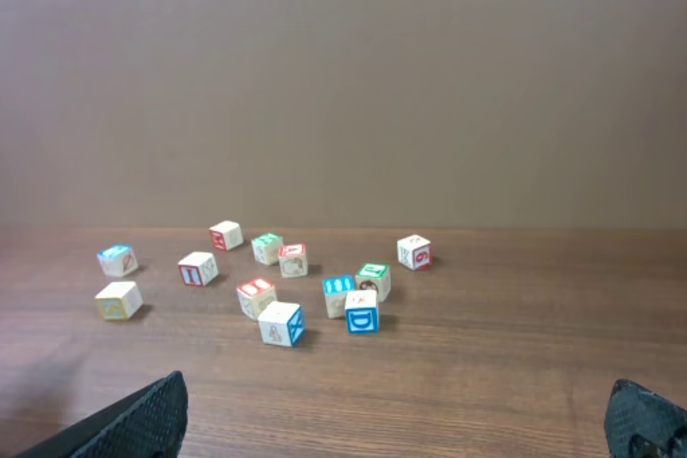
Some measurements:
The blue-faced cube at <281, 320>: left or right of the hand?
Left.
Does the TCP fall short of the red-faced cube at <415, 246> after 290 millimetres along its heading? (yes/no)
Yes.
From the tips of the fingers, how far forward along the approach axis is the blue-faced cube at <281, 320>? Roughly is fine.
10 inches ahead.
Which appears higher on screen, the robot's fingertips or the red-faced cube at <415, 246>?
The red-faced cube at <415, 246> is higher in the frame.
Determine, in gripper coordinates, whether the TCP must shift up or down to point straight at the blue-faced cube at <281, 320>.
It's down.
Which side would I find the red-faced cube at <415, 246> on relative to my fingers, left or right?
Pretty sure it's right.
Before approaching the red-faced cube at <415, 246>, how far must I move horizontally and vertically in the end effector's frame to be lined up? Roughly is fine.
Go 1 inch right and 6 inches down.
